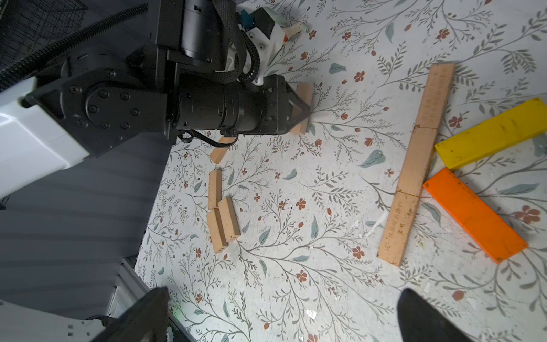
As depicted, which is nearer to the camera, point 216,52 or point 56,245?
point 216,52

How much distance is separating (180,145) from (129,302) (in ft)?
1.29

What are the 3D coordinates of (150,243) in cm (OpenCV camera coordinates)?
(-31.5, 17.4, 61.1)

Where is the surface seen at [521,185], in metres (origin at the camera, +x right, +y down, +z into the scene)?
(0.237, 0.013, 0.210)

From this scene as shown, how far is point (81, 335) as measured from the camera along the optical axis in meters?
0.34

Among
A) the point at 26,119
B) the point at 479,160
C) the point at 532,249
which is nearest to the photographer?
the point at 26,119

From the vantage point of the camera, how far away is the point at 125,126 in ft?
0.63

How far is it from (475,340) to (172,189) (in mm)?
610

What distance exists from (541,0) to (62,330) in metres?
0.68

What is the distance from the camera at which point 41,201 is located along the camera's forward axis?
1.757 ft

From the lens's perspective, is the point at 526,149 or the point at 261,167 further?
the point at 261,167

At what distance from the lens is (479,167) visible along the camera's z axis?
23.2 cm

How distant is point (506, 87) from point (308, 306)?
0.33 metres

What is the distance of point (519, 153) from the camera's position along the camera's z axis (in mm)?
216

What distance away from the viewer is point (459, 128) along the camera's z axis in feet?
0.82

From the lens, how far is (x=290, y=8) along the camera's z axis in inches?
19.09

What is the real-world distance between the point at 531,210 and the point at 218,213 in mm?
432

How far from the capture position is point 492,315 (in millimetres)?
203

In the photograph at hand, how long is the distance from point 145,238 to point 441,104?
0.69 meters

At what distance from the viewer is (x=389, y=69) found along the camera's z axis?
31.9 centimetres

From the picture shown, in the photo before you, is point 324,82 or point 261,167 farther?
point 261,167

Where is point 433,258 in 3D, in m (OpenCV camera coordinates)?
(0.171, 0.087, 0.240)

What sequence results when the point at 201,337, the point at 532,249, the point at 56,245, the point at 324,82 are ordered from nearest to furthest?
the point at 532,249
the point at 324,82
the point at 201,337
the point at 56,245
